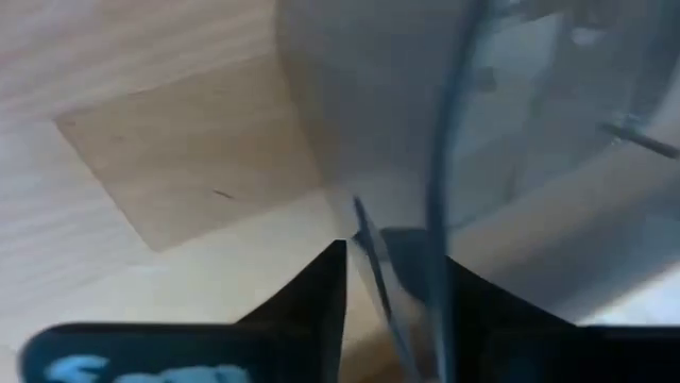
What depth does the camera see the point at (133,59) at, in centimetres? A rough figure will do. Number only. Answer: 8
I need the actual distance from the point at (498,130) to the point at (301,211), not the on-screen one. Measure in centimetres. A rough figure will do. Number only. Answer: 8
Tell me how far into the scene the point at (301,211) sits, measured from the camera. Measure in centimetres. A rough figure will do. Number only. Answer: 12
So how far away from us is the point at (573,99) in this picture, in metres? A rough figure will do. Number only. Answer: 0.14
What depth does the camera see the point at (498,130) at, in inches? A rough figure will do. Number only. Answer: 5
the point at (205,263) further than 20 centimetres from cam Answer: no
